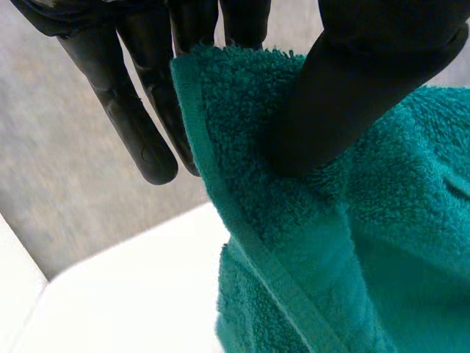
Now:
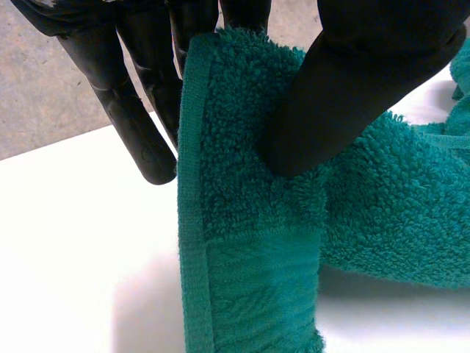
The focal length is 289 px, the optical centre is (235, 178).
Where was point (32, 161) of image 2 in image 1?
[145, 247]
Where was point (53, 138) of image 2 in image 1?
[157, 222]
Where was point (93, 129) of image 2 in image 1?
[189, 210]
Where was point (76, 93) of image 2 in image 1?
[175, 181]
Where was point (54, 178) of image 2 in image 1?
[170, 267]
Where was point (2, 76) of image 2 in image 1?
[121, 176]
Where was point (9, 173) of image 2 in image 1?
[129, 261]
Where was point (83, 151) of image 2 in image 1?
[187, 236]
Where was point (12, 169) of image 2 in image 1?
[130, 255]
